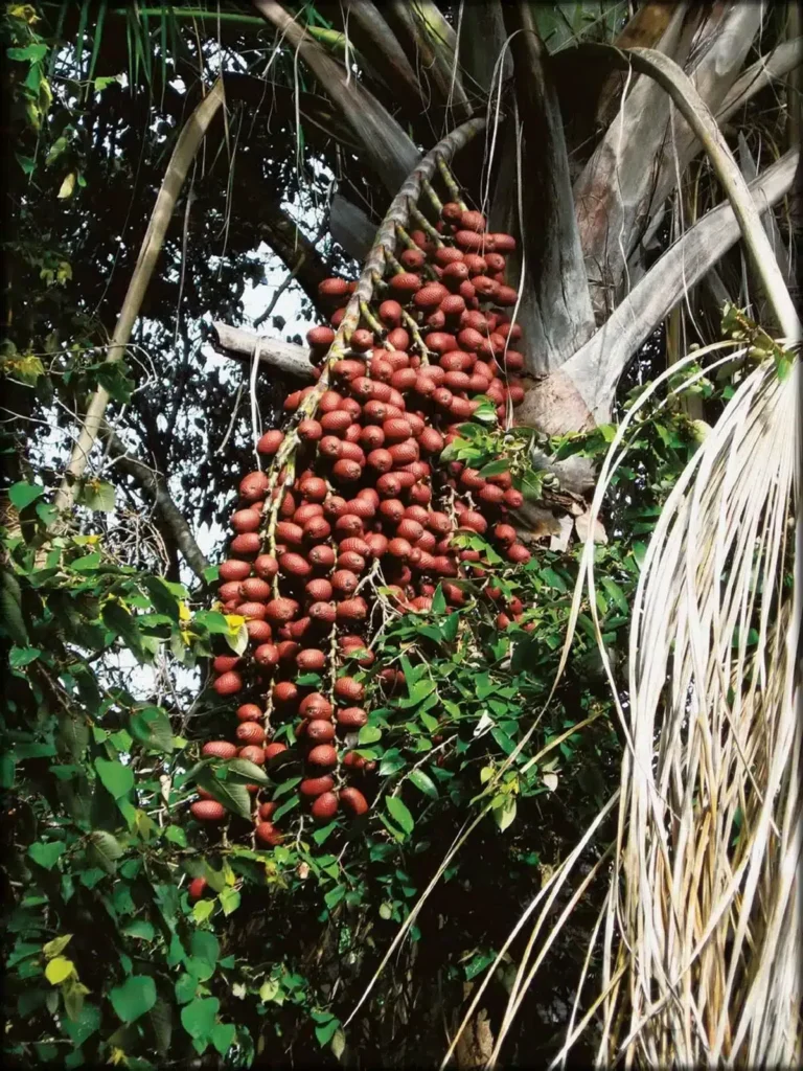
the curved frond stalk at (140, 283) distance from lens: 3.076 m.
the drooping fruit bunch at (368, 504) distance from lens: 2.709 m.
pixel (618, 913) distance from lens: 2.081 m.
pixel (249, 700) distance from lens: 2.726 m.
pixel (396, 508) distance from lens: 2.728 m.
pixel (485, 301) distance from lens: 3.037 m.
